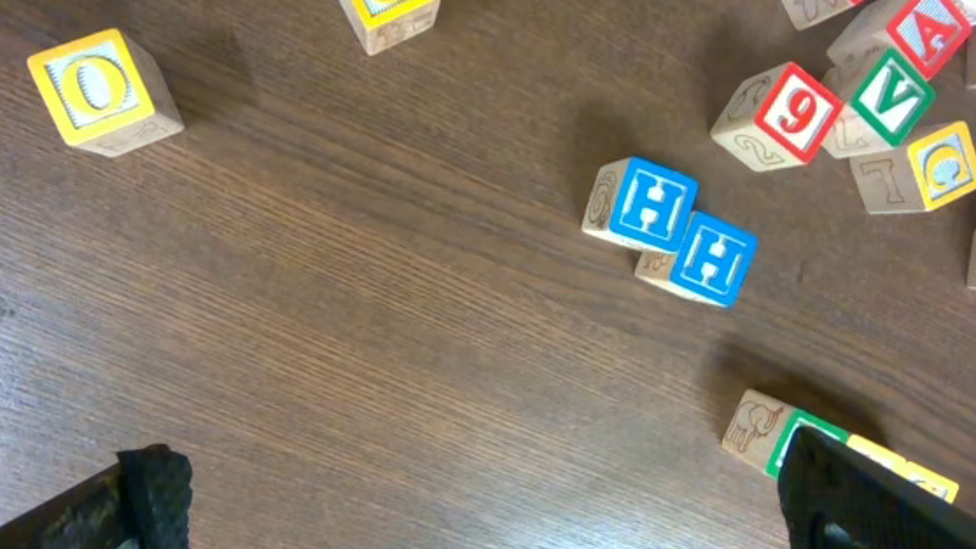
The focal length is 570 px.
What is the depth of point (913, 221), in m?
0.27
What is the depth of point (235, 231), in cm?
22.3
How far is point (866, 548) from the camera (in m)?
0.07
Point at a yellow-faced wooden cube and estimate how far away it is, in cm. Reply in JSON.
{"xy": [100, 81], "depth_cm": 18.4}
